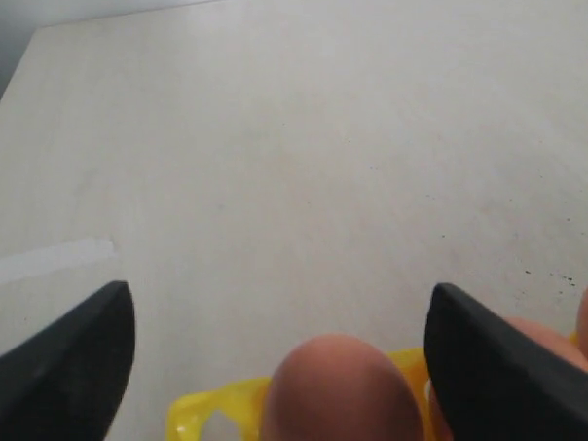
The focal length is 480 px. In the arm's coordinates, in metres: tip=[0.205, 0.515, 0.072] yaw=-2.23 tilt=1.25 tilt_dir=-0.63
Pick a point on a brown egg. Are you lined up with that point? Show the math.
Brown egg: at (332, 387)
Going straight down, the gripper lands at: (287, 342)
Offset right in the image: about 0.011 m
Offset up in the image: about -0.017 m
Image right, in the arm's axes = (cos(yaw), sin(yaw)) = (cos(-2.23), sin(-2.23)) = (-0.612, -0.790)
Image up, in the arm's axes = (-sin(yaw), cos(yaw)) = (0.790, -0.612)
Move = offset right * image right + offset up * image up = 0.011 * (-0.612, -0.790) + (-0.017) * (0.790, -0.612) = (-0.020, 0.002) m
Target = tip + move = (0.205, 0.515) + (-0.020, 0.002) = (0.185, 0.517) m
Length of the move = sqrt((-0.020)^2 + 0.002^2) = 0.02010 m
Lined up (within 0.02 m)? 0.02010 >= 0.02, so no
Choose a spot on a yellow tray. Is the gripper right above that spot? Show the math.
Yellow tray: at (196, 417)
Going straight down, the gripper lands at: (287, 342)
Offset right in the image: about -0.031 m
Offset up in the image: about 0.000 m
Image right, in the arm's axes = (cos(yaw), sin(yaw)) = (cos(-2.23), sin(-2.23)) = (-0.612, -0.790)
Image up, in the arm's axes = (-sin(yaw), cos(yaw)) = (0.790, -0.612)
Move = offset right * image right + offset up * image up = -0.031 * (-0.612, -0.790) + 0.000 * (0.790, -0.612) = (0.019, 0.024) m
Target = tip + move = (0.205, 0.515) + (0.019, 0.024) = (0.224, 0.539) m
Length of the move = sqrt(0.019^2 + 0.024^2) = 0.031 m
Lined up (within 0.02 m)? 0.031 >= 0.02, so no
